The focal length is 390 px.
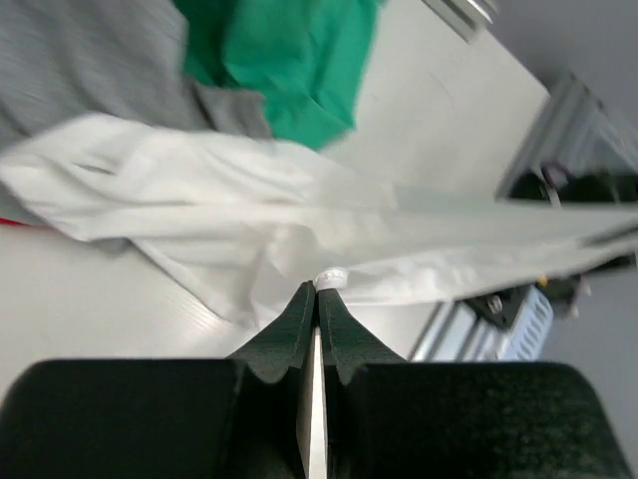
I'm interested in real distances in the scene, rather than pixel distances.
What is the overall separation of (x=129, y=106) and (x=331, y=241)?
0.194 meters

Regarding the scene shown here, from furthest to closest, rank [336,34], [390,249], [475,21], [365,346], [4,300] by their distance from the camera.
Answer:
[475,21] > [336,34] > [390,249] > [4,300] > [365,346]

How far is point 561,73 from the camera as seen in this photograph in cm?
56.8

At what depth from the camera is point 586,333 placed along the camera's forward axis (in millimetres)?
461

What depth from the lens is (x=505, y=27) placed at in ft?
1.812

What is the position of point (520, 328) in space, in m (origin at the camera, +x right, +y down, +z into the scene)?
(0.220, 0.091, 0.427)

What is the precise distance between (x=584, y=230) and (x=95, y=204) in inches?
15.03

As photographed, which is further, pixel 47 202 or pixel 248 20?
pixel 248 20

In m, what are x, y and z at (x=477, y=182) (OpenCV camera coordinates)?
(0.183, -0.075, 0.457)

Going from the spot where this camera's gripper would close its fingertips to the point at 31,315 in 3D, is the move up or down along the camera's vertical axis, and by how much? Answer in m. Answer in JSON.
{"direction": "down", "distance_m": 0.033}

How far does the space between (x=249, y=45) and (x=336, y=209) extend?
155mm

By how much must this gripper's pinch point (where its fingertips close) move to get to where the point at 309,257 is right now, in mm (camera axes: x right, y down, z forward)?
(-9, -6, 203)

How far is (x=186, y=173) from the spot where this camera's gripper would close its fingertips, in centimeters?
19.5

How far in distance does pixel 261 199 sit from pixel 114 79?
0.138 meters

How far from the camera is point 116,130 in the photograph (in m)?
0.251

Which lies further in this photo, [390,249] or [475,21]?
[475,21]

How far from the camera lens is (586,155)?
1.762ft

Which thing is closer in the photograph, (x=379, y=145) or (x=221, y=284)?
(x=221, y=284)

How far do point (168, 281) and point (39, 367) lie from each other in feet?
0.974

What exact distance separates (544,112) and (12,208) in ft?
1.976

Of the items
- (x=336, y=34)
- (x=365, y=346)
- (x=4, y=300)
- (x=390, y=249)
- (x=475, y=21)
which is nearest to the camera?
(x=365, y=346)

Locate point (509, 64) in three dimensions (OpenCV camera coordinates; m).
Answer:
(0.258, -0.248, 0.529)

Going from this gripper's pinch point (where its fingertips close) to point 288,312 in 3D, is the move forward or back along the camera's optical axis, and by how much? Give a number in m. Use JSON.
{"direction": "back", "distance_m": 0.039}

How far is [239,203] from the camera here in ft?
1.078

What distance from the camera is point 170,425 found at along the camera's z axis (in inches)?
1.22

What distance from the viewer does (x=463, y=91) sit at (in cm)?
48.5

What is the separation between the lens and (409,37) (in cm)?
47.3
